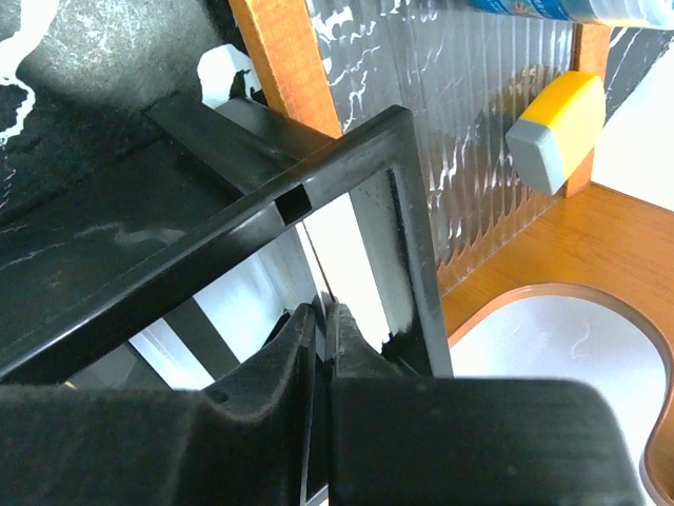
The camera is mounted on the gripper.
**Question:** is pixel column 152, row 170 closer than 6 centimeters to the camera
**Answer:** no

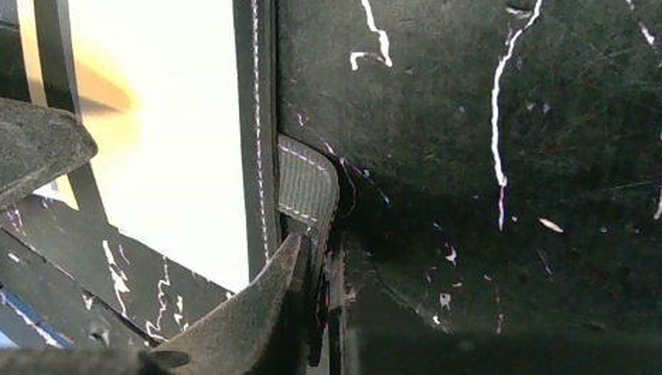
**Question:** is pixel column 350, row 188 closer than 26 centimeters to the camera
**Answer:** yes

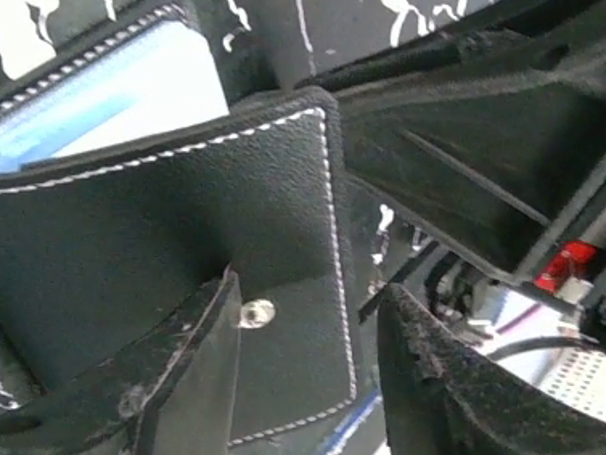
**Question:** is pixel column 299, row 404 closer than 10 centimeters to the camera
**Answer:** no

